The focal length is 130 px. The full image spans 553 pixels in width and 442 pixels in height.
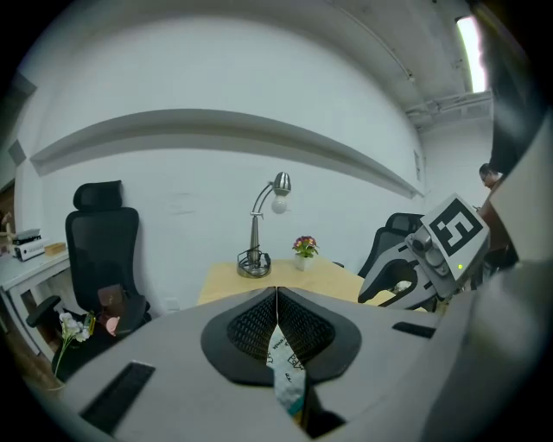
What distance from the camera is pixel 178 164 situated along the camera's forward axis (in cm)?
58.8

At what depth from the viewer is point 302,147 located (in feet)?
2.772

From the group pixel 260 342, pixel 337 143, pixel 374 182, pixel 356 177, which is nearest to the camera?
pixel 260 342

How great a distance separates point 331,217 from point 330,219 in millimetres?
23

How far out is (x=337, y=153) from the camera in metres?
0.945

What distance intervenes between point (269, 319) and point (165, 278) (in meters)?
0.905

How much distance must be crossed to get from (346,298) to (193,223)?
0.792m

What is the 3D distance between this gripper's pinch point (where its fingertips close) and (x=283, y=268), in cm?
50.0

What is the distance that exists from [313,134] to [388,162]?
1.040 m

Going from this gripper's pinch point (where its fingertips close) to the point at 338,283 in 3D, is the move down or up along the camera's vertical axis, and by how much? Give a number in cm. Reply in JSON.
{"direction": "down", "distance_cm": 18.4}

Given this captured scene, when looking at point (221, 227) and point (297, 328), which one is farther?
point (221, 227)

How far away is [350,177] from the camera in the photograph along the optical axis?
1051 millimetres

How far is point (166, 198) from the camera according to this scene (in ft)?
1.930

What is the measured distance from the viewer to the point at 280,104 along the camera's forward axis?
1.991 ft

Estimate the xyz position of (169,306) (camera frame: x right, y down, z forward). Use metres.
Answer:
(-0.714, 0.574, 0.641)

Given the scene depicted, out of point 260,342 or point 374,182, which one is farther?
point 374,182

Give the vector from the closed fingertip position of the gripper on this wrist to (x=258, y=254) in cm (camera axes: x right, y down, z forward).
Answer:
(-7.9, 8.3, 43.0)

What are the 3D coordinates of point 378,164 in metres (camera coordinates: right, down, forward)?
(1.011, -0.567, 1.021)

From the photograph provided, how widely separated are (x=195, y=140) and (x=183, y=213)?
424 mm

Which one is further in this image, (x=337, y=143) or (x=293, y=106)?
(x=337, y=143)

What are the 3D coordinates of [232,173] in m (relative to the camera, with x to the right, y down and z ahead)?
(-0.251, -0.283, 0.704)

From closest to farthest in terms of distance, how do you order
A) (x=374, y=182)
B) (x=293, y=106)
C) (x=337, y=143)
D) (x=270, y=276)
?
1. (x=270, y=276)
2. (x=293, y=106)
3. (x=337, y=143)
4. (x=374, y=182)

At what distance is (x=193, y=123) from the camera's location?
1.856 feet

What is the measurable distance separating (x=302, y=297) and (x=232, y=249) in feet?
2.416

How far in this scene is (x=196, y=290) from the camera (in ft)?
2.296

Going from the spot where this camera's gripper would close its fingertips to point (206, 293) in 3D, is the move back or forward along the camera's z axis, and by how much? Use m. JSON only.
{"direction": "forward", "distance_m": 0.236}

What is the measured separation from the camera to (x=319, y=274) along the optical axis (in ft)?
1.745
